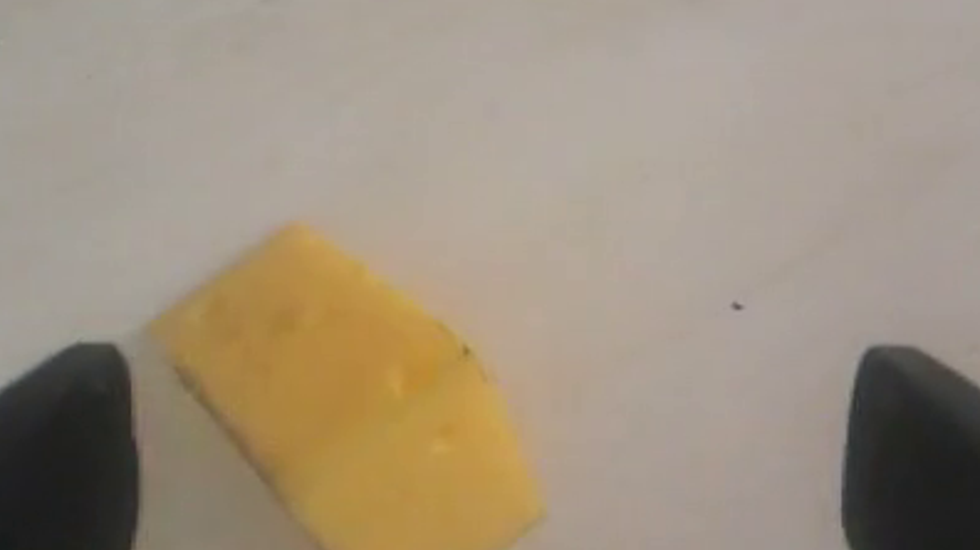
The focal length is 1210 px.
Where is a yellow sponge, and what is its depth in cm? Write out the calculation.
Location: (360, 405)
Edges: (273, 480), (451, 335)
Span in the image = √((451 - 273)² + (480 - 335)²) = 230 px
Real span ≈ 3.3 cm
Distance from the camera = focal length × real span / span in the image = 1210 × 3.3 / 230 = 17.4 cm
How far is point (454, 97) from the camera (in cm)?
24.7
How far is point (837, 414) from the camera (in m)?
0.216
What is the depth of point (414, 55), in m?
0.252
